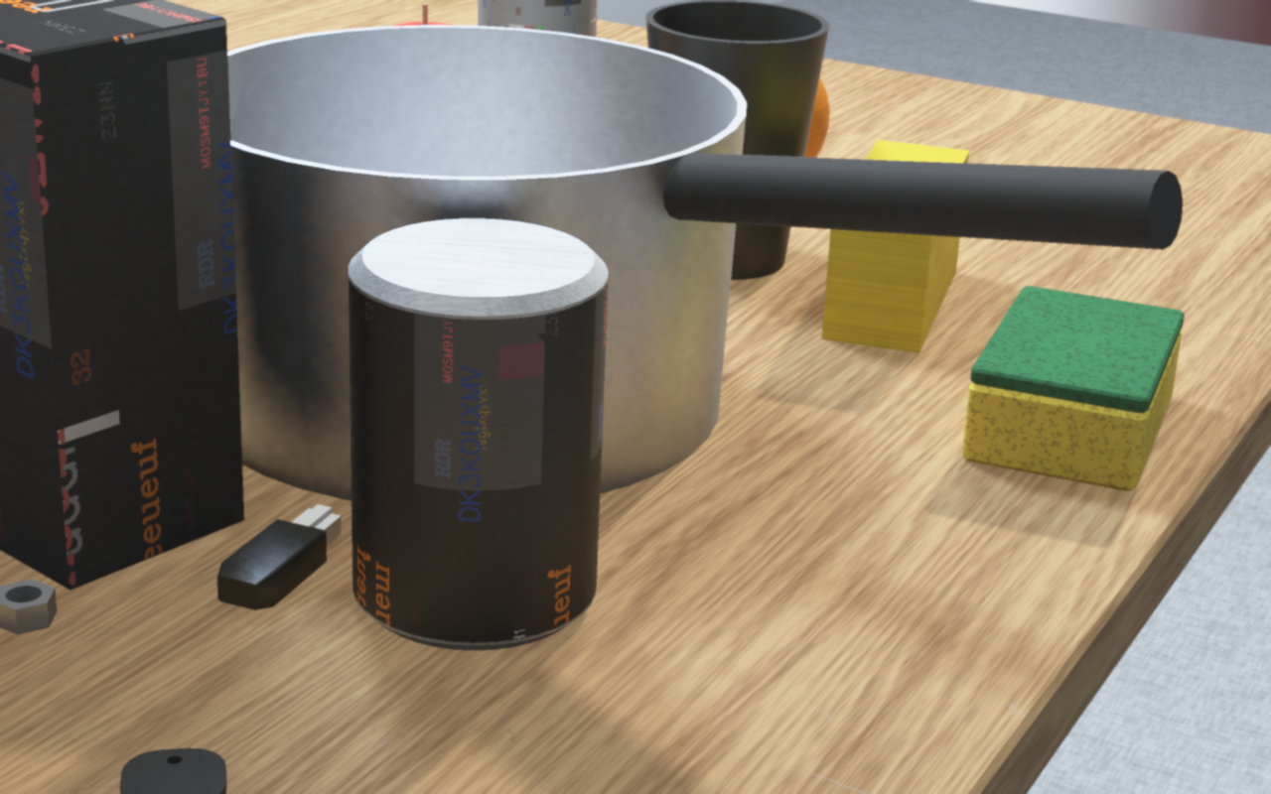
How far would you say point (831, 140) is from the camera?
1118 mm

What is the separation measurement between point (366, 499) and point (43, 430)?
10.0 cm

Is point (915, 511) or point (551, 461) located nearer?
point (551, 461)

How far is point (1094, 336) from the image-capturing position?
770 mm

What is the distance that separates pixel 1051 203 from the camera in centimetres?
59.7

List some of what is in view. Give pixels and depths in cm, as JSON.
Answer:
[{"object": "pot", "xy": [618, 212], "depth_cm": 67.4}, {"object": "nut", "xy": [27, 606], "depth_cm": 61.3}]

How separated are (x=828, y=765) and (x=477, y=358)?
0.14m

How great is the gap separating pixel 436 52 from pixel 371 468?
0.28 metres

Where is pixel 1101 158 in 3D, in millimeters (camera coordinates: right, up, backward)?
(244, 125, -1107)

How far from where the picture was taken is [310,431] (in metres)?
0.70

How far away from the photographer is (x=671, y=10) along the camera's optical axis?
0.92 m

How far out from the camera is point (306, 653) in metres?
0.61

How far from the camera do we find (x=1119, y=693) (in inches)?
89.10

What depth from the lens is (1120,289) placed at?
924 mm

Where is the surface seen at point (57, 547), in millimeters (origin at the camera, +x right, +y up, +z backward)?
(-174, -45, -636)

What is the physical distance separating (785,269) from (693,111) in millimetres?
150

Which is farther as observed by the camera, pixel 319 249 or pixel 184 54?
pixel 319 249

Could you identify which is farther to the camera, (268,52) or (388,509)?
(268,52)
